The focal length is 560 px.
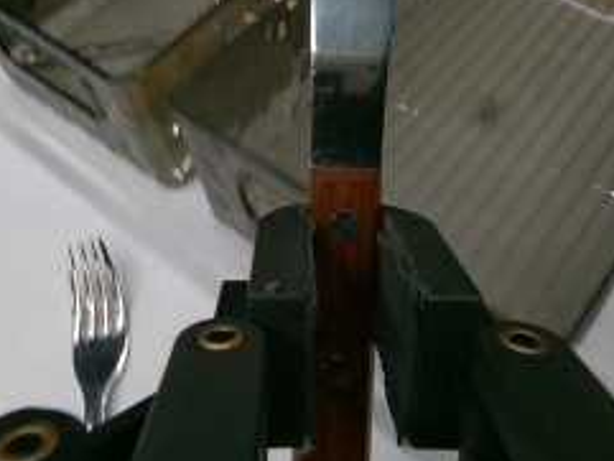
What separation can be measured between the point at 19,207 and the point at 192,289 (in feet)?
0.351

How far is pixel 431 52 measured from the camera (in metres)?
0.304

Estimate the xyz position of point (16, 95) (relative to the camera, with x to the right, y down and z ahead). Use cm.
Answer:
(-17.1, -8.0, 31.6)

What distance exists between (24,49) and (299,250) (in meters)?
0.249

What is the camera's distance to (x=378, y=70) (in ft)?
0.284

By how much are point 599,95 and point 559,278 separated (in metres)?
0.109

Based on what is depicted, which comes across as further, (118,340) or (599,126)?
(599,126)

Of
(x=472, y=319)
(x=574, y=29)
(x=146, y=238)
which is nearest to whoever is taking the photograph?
(x=472, y=319)

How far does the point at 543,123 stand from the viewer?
0.275 metres

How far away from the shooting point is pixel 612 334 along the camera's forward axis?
8.67 inches

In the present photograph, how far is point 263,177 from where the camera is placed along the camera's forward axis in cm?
18.5

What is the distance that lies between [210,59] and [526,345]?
0.562 feet

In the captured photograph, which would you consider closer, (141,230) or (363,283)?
(363,283)

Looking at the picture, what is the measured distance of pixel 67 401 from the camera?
0.733 ft

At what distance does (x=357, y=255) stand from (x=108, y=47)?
295mm

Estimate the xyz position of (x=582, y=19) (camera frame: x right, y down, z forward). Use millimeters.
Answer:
(153, -118, 310)

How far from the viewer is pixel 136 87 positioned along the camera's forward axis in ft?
0.700

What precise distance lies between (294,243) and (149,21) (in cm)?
30.3

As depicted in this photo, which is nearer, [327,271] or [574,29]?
[327,271]

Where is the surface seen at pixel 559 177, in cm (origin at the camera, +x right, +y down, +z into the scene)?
(11.6, -2.5, 25.8)

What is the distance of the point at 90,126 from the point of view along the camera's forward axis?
0.279 m

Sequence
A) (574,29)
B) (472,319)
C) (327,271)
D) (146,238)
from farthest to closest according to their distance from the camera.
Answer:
(574,29) > (146,238) > (327,271) > (472,319)

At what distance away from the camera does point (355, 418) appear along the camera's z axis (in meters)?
0.093
